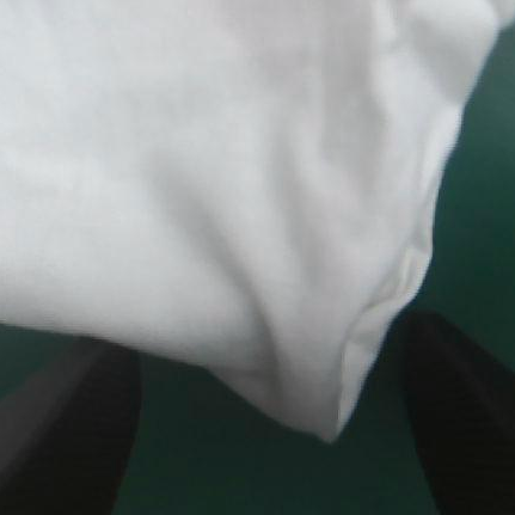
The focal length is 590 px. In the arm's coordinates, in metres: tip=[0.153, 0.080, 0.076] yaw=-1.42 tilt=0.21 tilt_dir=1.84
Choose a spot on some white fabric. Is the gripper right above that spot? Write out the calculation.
White fabric: at (172, 149)
Where the gripper would land: (269, 355)
Gap right in the picture: about -0.020 m
Gap up in the picture: about 0.042 m
Picture right, in the arm's axes = (cos(yaw), sin(yaw)) = (cos(-1.42), sin(-1.42)) = (0.150, -0.989)
Picture up, in the arm's axes = (-sin(yaw), cos(yaw)) = (0.989, 0.150)
Move = gap right * picture right + gap up * picture up = -0.020 * (0.150, -0.989) + 0.042 * (0.989, 0.150) = (0.039, 0.026) m
Target = tip + move = (0.153, 0.080) + (0.039, 0.026) = (0.192, 0.106) m
Distance to move = sqrt(0.039^2 + 0.026^2) = 0.047 m
Lined up (within 0.02 m)? 0.047 >= 0.02, so no
